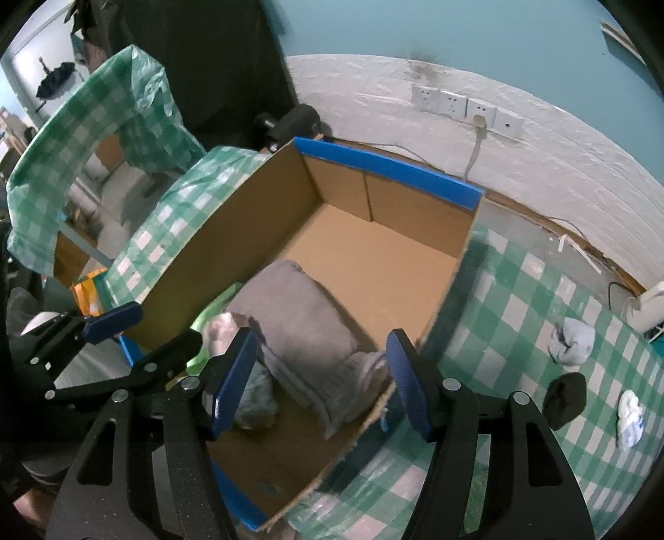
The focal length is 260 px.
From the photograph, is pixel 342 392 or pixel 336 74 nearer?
pixel 342 392

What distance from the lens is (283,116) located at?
851 millimetres

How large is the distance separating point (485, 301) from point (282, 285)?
0.223 metres

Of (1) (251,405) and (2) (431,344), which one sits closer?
(1) (251,405)

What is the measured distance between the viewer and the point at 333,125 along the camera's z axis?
0.931 metres

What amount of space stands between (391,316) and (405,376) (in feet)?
0.599

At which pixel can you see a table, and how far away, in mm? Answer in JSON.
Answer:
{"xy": [519, 299], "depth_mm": 227}

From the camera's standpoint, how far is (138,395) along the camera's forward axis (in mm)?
83

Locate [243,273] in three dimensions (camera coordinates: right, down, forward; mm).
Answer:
(-99, 5, 318)

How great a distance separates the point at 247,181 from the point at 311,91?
82.2 cm

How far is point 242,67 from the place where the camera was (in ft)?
2.082

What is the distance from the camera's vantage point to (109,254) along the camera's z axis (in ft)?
3.596

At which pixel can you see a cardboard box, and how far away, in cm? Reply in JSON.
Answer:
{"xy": [399, 175], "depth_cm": 22.6}

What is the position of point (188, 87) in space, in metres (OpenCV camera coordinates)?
(-0.386, -0.529, 0.533)

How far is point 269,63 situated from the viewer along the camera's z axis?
70.0cm

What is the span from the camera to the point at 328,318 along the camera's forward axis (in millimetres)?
222

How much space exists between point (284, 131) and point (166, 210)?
547 millimetres

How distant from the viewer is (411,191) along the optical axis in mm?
234

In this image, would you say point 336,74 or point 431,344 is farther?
point 336,74
